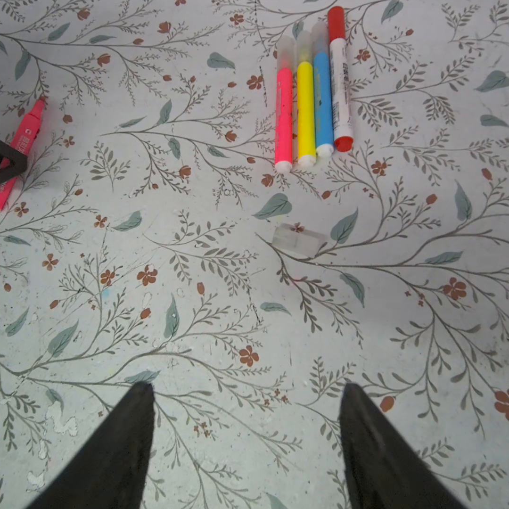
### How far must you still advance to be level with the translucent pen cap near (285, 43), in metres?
0.293 metres

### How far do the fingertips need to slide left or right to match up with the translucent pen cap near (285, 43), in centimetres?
right: 4.3 centimetres

